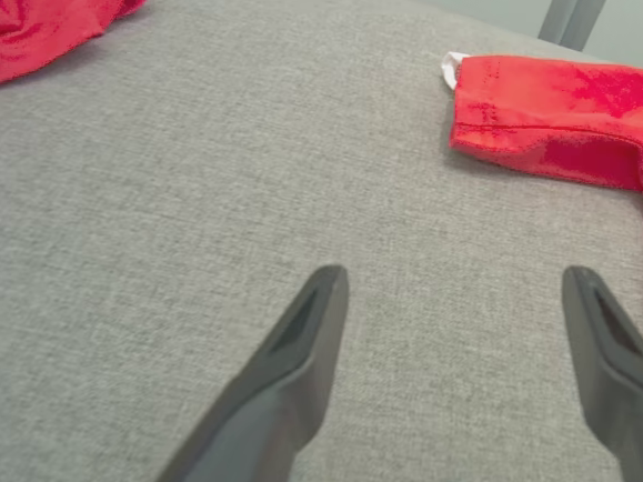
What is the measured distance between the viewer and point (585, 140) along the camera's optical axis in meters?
0.218

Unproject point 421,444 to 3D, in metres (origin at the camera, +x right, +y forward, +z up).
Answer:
(0.028, 0.150, -0.058)

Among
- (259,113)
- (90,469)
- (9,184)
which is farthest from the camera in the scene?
(259,113)

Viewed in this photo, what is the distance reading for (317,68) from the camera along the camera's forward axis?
0.910 feet

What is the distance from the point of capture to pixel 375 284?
18.5cm

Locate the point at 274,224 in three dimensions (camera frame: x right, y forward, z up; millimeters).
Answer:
(-16, 199, 6)

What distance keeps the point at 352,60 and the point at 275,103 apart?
6.3 cm

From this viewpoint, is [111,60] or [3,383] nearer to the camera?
[3,383]

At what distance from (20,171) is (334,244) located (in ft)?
0.355

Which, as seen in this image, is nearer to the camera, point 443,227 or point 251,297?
point 251,297

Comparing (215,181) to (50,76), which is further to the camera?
(50,76)

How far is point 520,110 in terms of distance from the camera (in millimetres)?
224

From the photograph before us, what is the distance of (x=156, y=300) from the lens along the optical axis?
0.175 metres

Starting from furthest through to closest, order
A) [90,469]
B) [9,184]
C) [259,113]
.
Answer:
[259,113] → [9,184] → [90,469]

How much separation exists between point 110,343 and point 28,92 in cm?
12.4

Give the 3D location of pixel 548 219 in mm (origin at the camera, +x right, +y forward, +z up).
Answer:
(94, 215, 10)

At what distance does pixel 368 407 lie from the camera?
6.15 inches

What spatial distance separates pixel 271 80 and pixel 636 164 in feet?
0.567

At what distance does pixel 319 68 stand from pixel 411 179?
9.0 centimetres

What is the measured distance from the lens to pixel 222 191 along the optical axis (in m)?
0.207

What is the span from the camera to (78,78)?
246 millimetres

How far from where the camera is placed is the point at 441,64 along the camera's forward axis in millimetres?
298
